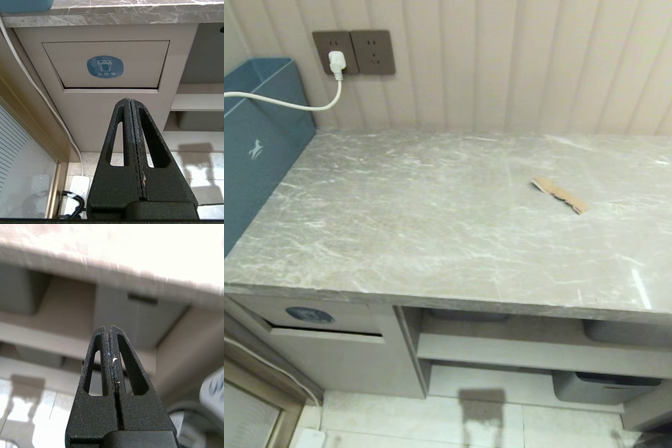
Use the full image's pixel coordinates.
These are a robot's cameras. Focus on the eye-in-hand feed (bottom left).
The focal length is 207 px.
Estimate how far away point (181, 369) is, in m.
0.536
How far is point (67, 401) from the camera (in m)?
1.063
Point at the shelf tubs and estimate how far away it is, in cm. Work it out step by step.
Location: (137, 316)
Endpoints: (94, 310), (169, 328)
Size in the image = √((169 − 94)² + (328 − 310)²) = 77 px
Real size ≈ 22.4 cm
Depth = focal length × real size / size in the image = 207 × 22.4 / 77 = 60.2 cm
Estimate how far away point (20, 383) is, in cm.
107.8
